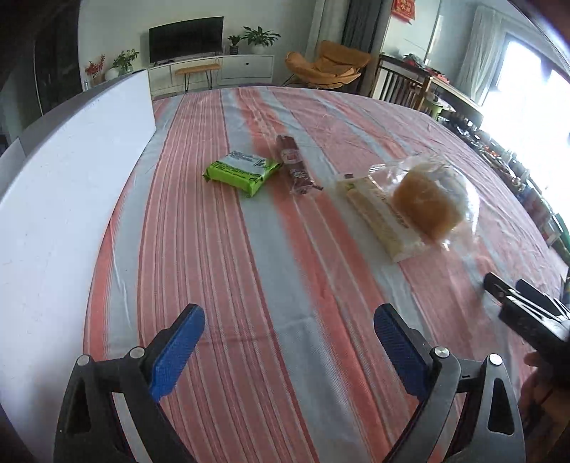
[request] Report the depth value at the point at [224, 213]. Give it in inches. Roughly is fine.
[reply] That's 7 inches.
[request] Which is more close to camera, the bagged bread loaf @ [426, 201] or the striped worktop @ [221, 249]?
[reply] The striped worktop, by the look of it.
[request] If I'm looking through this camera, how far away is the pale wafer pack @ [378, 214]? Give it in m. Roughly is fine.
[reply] Depth: 0.17 meters.
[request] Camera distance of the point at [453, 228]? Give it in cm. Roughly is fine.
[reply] 16 centimeters.
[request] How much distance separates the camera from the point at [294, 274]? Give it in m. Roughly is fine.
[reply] Depth: 0.14 meters.
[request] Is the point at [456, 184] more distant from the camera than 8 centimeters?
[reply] yes
